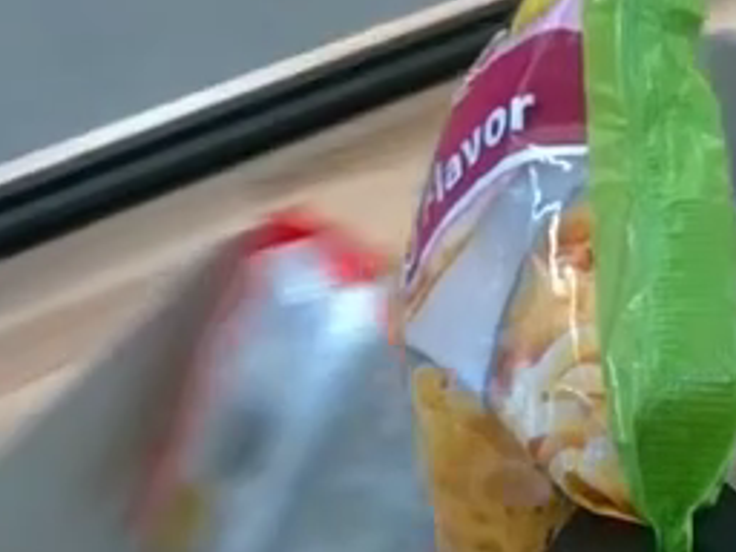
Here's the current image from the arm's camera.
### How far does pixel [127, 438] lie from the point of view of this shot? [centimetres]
32.6

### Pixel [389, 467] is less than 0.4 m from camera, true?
yes

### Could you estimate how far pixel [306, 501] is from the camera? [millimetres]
299

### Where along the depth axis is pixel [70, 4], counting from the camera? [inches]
62.4

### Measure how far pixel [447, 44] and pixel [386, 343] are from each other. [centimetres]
20.5

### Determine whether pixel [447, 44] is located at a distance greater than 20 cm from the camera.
yes

